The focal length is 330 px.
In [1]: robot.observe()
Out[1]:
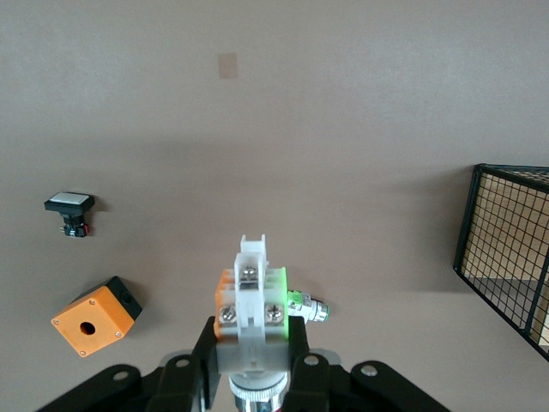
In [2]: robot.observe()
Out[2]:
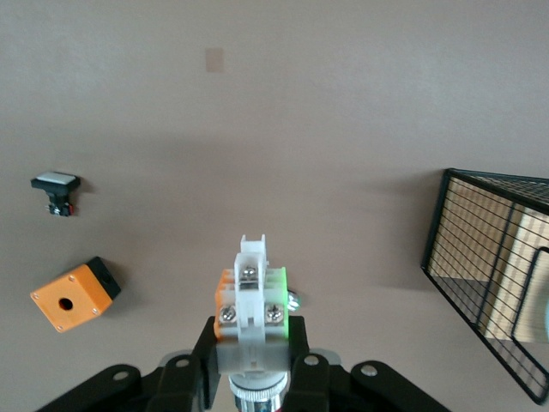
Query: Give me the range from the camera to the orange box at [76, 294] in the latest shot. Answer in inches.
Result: 18.2 in.
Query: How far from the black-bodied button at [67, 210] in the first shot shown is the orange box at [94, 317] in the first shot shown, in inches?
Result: 5.8 in.
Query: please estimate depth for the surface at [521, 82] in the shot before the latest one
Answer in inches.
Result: 15.9 in.
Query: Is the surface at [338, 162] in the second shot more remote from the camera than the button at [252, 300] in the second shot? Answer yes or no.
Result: Yes.
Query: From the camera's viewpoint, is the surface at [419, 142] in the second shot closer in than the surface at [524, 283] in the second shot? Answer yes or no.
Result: No.
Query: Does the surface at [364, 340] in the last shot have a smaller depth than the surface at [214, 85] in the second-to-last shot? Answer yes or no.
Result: No.
